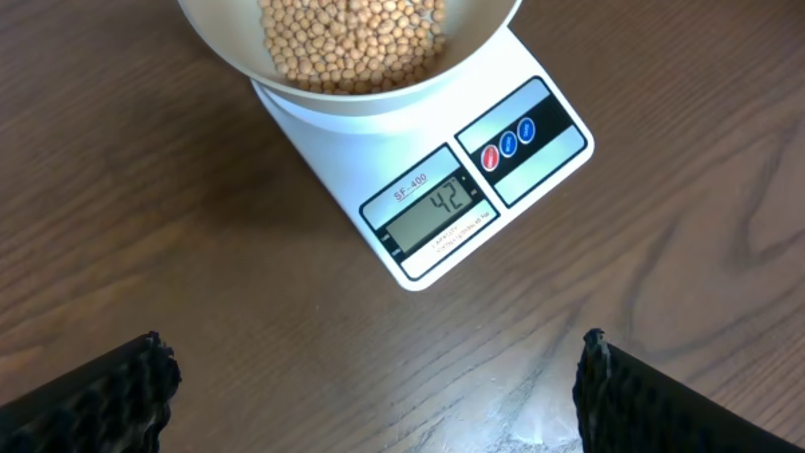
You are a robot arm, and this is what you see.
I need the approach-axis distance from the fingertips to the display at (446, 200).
16.5 cm ahead.

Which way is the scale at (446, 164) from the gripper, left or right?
Right.

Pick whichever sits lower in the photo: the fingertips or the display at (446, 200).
The fingertips are lower in the photo.

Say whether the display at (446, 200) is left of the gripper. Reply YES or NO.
NO

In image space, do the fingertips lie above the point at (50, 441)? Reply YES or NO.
YES.

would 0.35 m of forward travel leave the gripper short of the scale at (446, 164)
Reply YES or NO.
NO

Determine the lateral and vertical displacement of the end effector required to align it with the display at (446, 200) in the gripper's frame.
Move the gripper 4.0 cm to the right and 3.5 cm down.

